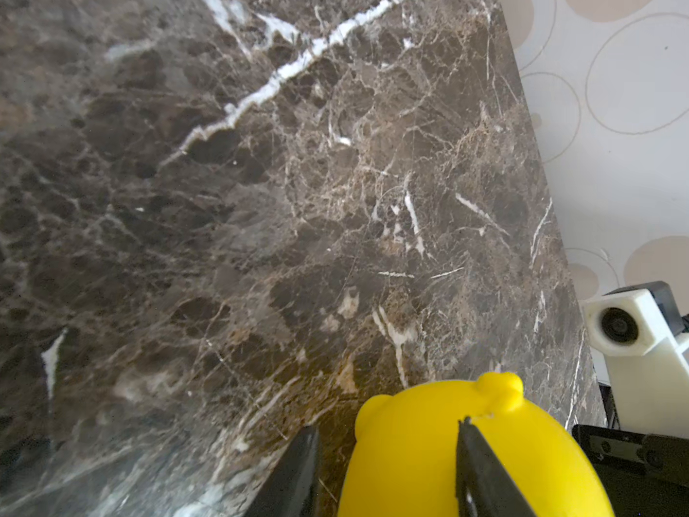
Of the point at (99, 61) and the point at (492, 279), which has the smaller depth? the point at (99, 61)
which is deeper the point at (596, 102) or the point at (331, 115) the point at (596, 102)
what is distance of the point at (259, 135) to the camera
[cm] 15.3 cm
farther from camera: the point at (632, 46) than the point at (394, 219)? yep
